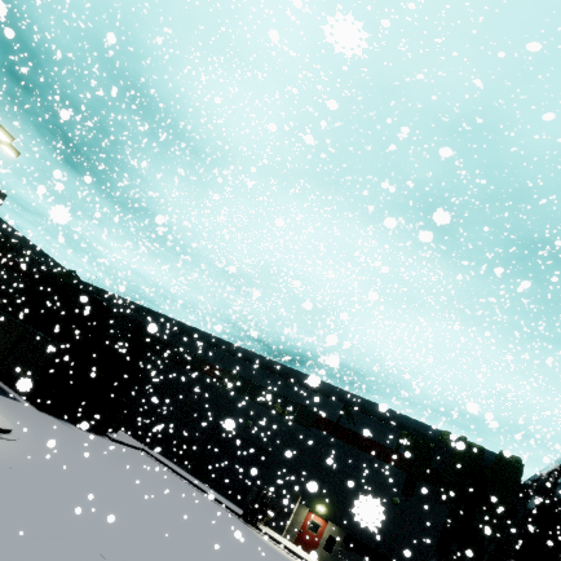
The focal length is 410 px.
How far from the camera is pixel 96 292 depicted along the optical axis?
4366cm

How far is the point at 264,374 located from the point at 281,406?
120 inches

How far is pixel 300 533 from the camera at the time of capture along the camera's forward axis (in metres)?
26.5

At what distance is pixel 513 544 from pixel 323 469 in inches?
449

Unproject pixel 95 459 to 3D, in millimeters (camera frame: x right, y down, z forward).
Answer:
(-9396, 9097, 19268)

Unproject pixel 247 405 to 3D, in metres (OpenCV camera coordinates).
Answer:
(-2.77, 10.13, 32.23)

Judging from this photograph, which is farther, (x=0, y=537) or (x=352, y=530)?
(x=352, y=530)

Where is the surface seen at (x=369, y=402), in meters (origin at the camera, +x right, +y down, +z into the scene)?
(6.15, 8.89, 29.71)

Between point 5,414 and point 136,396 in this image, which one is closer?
point 5,414

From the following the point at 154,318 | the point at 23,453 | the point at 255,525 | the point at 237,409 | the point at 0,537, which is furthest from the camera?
the point at 154,318

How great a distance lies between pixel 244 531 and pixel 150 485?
253 inches

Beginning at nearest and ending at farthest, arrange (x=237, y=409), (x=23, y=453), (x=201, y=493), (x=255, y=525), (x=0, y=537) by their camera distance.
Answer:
(x=0, y=537) → (x=23, y=453) → (x=255, y=525) → (x=201, y=493) → (x=237, y=409)

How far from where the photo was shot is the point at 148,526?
1405 centimetres

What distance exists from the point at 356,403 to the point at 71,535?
74.9ft

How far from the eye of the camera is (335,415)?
2981cm

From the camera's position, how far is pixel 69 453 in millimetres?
17691

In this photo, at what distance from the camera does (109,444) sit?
25423 millimetres

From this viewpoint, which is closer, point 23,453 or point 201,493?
point 23,453

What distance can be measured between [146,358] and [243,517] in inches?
698

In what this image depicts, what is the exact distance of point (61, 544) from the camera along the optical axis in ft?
30.0

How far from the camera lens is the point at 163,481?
77.3 ft

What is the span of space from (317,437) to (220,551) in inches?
551

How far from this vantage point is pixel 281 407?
3153cm
